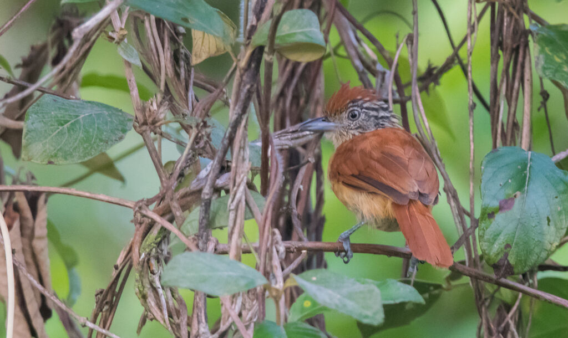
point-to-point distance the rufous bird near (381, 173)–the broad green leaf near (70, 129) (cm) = 20.2
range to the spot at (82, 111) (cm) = 43.2
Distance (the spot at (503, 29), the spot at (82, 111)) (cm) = 28.0
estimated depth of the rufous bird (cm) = 50.8
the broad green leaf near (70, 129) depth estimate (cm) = 42.5
